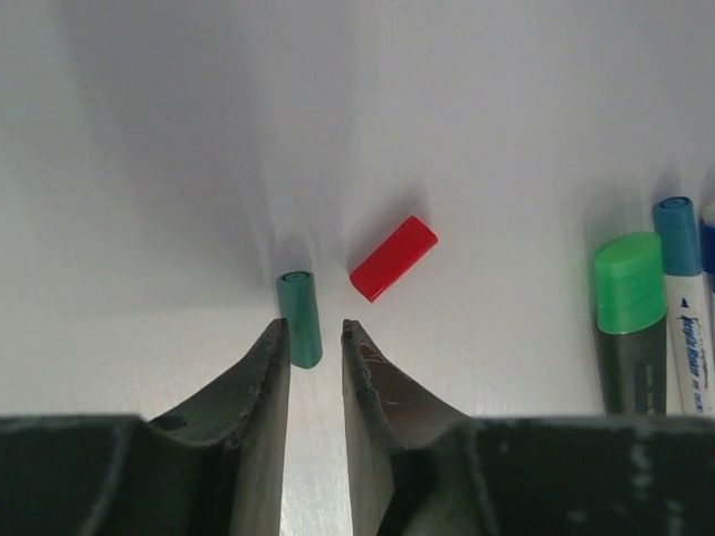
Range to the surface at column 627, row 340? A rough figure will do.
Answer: 191 millimetres
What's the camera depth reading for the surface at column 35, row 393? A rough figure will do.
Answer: 144 millimetres
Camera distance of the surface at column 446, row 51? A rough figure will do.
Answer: 148 millimetres
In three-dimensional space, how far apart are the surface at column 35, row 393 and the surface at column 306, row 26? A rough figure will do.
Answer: 139 millimetres
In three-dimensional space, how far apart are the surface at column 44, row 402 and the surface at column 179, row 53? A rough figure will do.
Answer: 116 millimetres
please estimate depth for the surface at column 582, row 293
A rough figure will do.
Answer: 195 millimetres
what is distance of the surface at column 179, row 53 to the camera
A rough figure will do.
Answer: 126 millimetres
